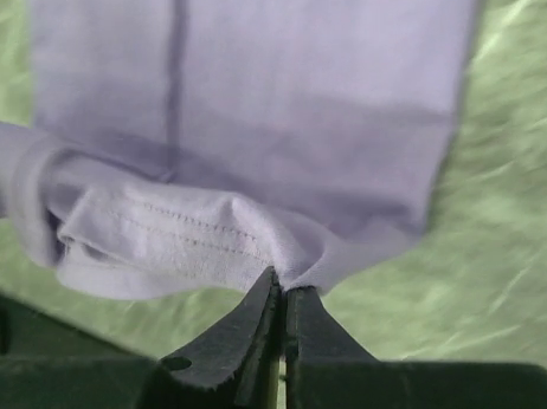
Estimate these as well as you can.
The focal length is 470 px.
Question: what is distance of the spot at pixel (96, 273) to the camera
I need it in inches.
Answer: 8.8 in

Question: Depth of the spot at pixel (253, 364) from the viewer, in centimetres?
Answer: 7.6 cm

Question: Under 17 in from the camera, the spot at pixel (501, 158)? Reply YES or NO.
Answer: YES

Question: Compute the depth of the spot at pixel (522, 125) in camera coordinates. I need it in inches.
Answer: 7.9 in

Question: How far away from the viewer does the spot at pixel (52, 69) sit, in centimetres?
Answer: 30.1 cm

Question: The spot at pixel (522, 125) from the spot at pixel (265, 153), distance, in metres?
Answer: 0.126 m

